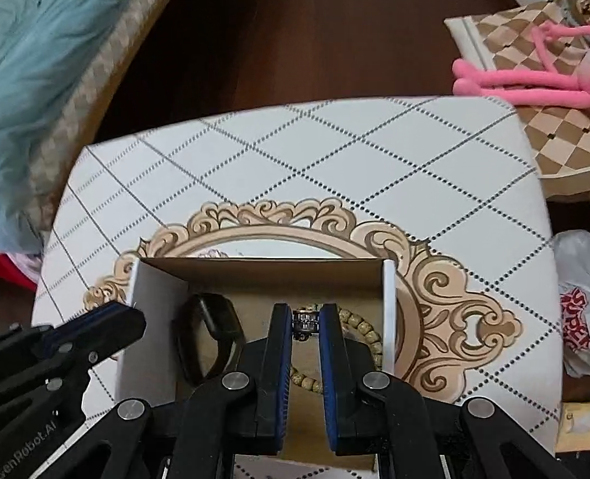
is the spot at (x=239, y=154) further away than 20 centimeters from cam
Yes
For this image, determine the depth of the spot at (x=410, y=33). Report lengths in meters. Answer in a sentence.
The z-distance from the camera to the spot at (x=410, y=33) is 0.923 meters.
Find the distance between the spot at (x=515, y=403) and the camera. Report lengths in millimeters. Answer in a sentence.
Relative to the camera, the spot at (x=515, y=403) sits at a depth of 188 millimeters.
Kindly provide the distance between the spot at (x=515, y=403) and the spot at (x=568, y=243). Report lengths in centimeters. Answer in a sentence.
The estimated distance from the spot at (x=568, y=243) to the spot at (x=515, y=403) is 49.6 centimeters.
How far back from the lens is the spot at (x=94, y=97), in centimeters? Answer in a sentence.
The spot at (x=94, y=97) lies at roughly 56.3 centimeters from the camera.
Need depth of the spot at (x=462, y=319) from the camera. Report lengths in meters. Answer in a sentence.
The estimated depth of the spot at (x=462, y=319) from the camera is 0.223 meters.
